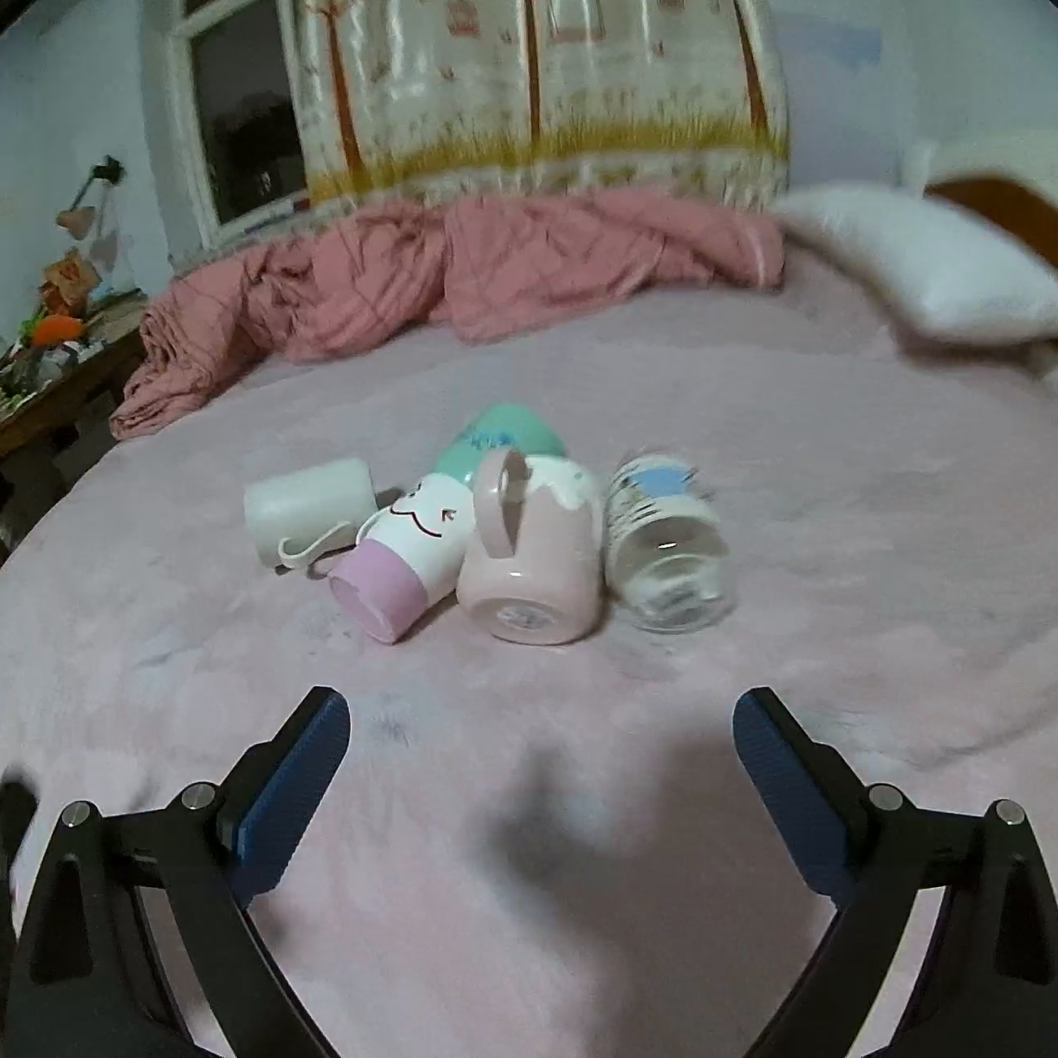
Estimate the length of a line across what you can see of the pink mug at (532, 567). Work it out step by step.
Physical size ≈ 11.6 cm
Opposite edges: (521, 642), (551, 456)
Size in the image = √((551 − 521)² + (642 − 456)²) = 188 px
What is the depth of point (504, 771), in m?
0.246
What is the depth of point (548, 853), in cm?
20.6
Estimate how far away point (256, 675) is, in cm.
31.6
